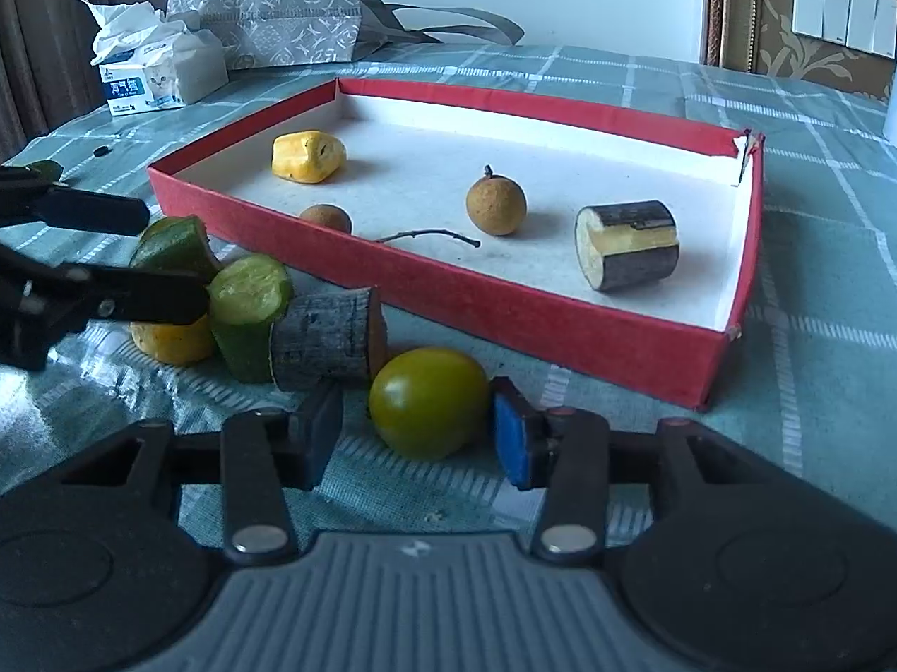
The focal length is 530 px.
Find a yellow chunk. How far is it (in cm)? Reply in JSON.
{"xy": [309, 156], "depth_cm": 29.9}
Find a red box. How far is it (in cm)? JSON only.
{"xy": [643, 341], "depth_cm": 15.0}
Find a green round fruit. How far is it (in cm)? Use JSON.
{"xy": [426, 404], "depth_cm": 12.6}
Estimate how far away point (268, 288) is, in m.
0.18
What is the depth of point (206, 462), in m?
0.08
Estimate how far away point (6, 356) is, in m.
0.10
